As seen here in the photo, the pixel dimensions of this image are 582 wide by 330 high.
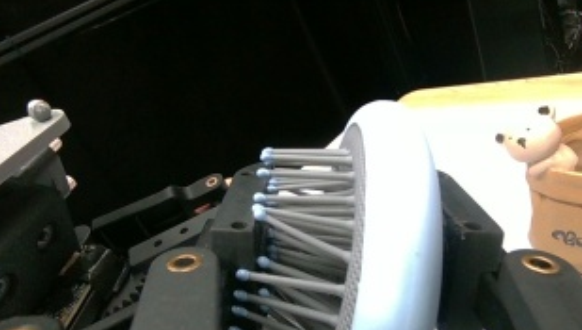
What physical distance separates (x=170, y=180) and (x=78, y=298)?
1083mm

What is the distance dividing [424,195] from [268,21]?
1325 mm

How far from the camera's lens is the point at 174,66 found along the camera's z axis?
115.0 centimetres

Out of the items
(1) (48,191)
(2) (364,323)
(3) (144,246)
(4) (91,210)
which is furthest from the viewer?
(4) (91,210)

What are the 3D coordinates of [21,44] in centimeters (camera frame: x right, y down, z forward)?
(-59.6, -26.6, 94.0)

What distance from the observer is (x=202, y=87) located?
1203 millimetres

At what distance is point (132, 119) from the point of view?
1.107 m

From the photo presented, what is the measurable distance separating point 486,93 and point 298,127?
35.68 inches

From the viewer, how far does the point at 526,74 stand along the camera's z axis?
1.440m

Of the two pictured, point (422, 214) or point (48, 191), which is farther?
point (48, 191)

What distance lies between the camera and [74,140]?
3.428 feet

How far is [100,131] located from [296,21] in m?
0.706

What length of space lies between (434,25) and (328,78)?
1.315 ft

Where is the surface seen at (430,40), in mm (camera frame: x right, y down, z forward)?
(494, -438, 1450)

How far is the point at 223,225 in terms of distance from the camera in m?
0.080

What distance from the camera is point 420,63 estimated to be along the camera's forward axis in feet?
5.031

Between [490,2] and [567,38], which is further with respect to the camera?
[567,38]

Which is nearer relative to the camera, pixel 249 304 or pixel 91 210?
pixel 249 304

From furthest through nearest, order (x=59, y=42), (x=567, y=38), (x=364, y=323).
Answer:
1. (x=567, y=38)
2. (x=59, y=42)
3. (x=364, y=323)

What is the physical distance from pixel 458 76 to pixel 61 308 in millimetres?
1532

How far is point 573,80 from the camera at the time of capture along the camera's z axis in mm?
453

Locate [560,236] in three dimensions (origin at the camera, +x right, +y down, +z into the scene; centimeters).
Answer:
(15.3, 4.1, 22.4)

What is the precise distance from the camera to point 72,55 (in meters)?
1.011
